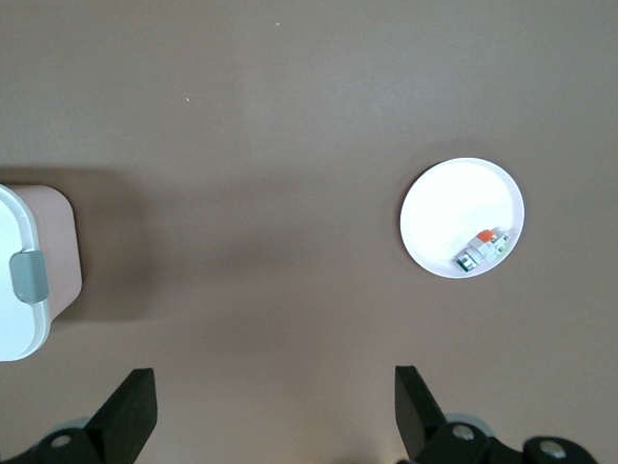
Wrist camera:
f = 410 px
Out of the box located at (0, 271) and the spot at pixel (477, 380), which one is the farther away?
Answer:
The spot at pixel (477, 380)
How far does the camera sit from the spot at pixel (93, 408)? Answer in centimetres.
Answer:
71.7cm
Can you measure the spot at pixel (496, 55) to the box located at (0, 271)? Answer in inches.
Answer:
28.2in
